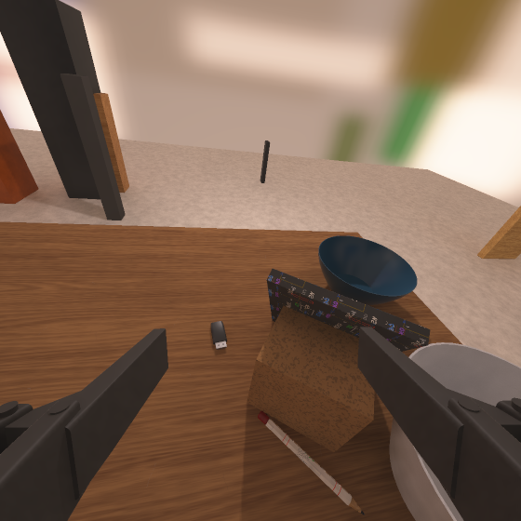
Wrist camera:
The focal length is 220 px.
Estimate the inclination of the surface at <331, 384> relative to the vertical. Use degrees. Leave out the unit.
90
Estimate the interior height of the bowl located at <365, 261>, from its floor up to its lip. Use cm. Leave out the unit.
6.7
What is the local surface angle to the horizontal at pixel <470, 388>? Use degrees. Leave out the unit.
70
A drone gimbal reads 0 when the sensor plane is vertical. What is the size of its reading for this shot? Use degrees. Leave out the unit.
37
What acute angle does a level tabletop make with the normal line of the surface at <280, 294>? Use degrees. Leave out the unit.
27
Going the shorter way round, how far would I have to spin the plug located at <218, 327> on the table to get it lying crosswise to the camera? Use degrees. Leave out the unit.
72
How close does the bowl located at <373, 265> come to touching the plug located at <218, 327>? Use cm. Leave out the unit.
18.0
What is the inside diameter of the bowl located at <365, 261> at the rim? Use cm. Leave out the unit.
16.1
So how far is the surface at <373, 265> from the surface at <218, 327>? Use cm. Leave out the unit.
32.3
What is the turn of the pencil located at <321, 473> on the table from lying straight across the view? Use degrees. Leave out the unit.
38
